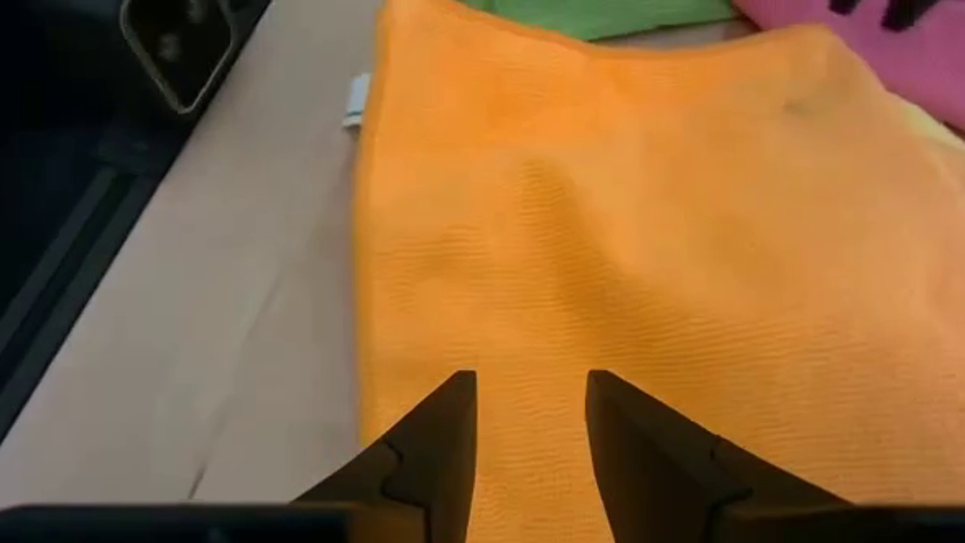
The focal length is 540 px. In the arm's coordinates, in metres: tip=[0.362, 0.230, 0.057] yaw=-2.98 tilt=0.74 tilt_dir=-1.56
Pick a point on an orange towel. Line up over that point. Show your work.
Orange towel: at (681, 219)
Where the gripper would land: (501, 429)
Gap right in the image ≈ 0.061 m
Gap up in the image ≈ 0.071 m
Image right, in the arm's axes = (cos(yaw), sin(yaw)) = (cos(-2.98), sin(-2.98)) = (-0.987, -0.161)
Image up, in the arm's axes = (-sin(yaw), cos(yaw)) = (0.161, -0.987)
Move = gap right × image right + gap up × image up = 0.061 × (-0.987, -0.161) + 0.071 × (0.161, -0.987) = (-0.049, -0.080) m
Goal = tip + move = (0.362, 0.230) + (-0.049, -0.080) = (0.313, 0.150) m
Distance to move = √((-0.049)² + (-0.080)²) = 0.094 m
Lined up already (within 0.02 m)? 0.094 ≥ 0.02, so no
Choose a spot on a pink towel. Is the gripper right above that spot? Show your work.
Pink towel: at (944, 63)
Where the gripper would land: (501, 429)
Gap right in the image ≈ 0.208 m
Gap up in the image ≈ 0.170 m
Image right, in the arm's axes = (cos(yaw), sin(yaw)) = (cos(-2.98), sin(-2.98)) = (-0.987, -0.161)
Image up, in the arm's axes = (-sin(yaw), cos(yaw)) = (0.161, -0.987)
Move = gap right × image right + gap up × image up = 0.208 × (-0.987, -0.161) + 0.170 × (0.161, -0.987) = (-0.178, -0.201) m
Goal = tip + move = (0.362, 0.230) + (-0.178, -0.201) = (0.184, 0.029) m
Distance to move = √((-0.178)² + (-0.201)²) = 0.268 m
Lined up (within 0.02 m)? 0.268 ≥ 0.02, so no
